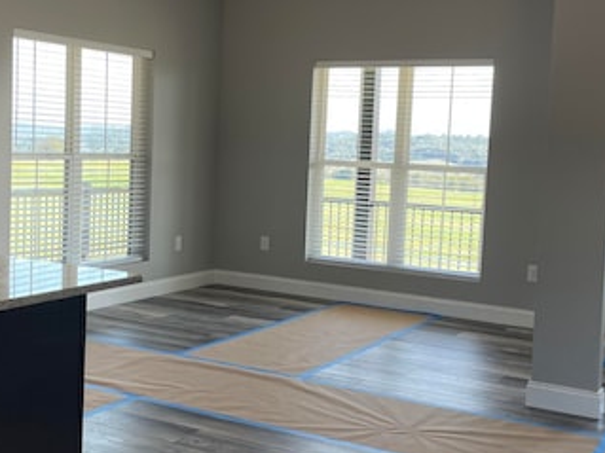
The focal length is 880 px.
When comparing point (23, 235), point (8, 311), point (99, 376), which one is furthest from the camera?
point (23, 235)

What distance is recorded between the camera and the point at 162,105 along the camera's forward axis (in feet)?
23.8

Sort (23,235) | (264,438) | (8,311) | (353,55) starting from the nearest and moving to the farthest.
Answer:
(8,311), (264,438), (23,235), (353,55)

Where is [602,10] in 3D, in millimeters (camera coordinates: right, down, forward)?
(1497, -1084, 4447)

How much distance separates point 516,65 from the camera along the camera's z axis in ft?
22.0

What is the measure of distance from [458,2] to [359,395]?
3493 millimetres

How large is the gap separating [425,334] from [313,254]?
5.52ft

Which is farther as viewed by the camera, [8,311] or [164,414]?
[164,414]

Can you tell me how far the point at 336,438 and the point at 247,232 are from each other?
13.1 ft

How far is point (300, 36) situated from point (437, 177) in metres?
1.70

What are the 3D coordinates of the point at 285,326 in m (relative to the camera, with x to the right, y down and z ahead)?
(-0.13, 0.74, 6.46)

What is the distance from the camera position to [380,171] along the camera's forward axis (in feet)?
24.4

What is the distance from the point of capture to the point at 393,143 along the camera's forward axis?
24.2 ft

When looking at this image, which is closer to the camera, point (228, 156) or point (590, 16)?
point (590, 16)

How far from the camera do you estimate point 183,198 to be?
7.65 meters

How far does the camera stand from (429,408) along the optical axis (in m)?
4.65

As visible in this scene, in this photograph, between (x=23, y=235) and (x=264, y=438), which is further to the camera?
(x=23, y=235)

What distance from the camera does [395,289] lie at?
24.2ft

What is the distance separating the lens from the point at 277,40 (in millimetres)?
7657

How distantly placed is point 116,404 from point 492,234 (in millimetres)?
3568

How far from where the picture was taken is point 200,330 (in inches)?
244

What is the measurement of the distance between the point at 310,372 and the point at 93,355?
4.40ft

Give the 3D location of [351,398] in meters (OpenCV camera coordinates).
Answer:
(0.26, 0.93, 4.76)
